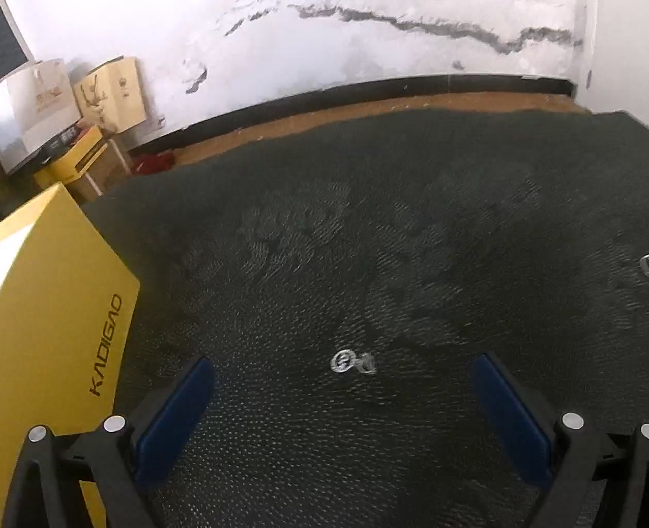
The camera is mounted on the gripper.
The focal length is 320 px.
how far apart the point at (430, 112) and the point at (399, 166)
(Unit: cm) A rough figure will do. -> The distance is about 12 cm.
For this image, determine the depth of the point at (420, 9). (Unit: cm) A rough figure will do. -> About 101 cm from the camera.
What is the depth separation between the point at (256, 411) and the point at (354, 11), the farther of the two, in cm? A rough figure will do. -> It's 88 cm farther away.
Pick the farther one: the point at (399, 166) or the point at (430, 112). -> Probably the point at (430, 112).
Would you say the point at (364, 509) is behind the point at (382, 329), depth-wise, from the camera's view? (Y/N) -> N
